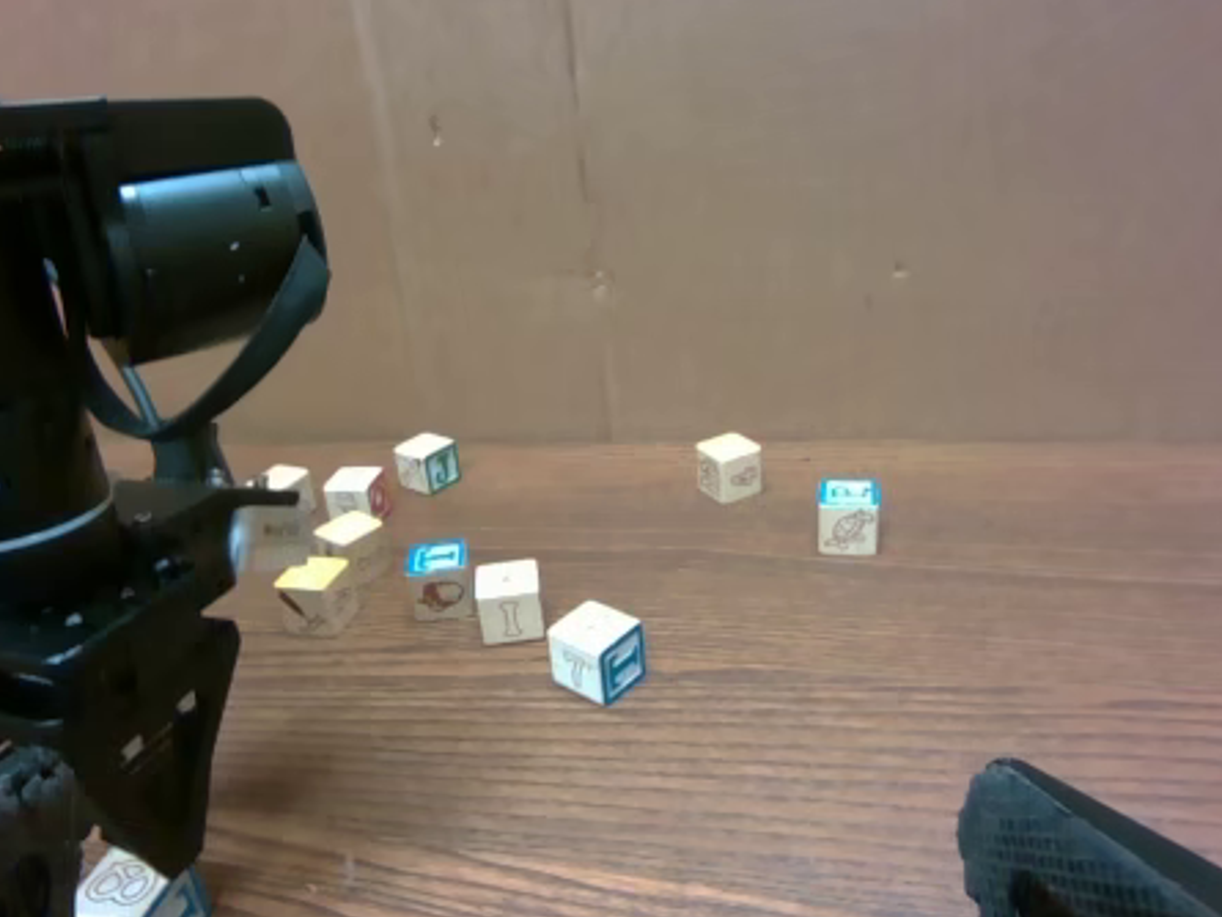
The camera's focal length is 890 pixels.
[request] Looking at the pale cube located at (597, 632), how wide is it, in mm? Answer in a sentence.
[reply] In reality, the pale cube located at (597, 632) is 41 mm wide.
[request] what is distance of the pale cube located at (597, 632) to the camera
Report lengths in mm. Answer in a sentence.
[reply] The pale cube located at (597, 632) lies at roughly 390 mm from the camera.
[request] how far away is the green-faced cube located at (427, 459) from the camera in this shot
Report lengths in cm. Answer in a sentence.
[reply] The camera sees the green-faced cube located at (427, 459) at a depth of 59.5 cm.
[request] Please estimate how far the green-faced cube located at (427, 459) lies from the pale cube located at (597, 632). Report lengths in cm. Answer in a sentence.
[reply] The pale cube located at (597, 632) lies at a distance from the green-faced cube located at (427, 459) of about 24.1 cm.
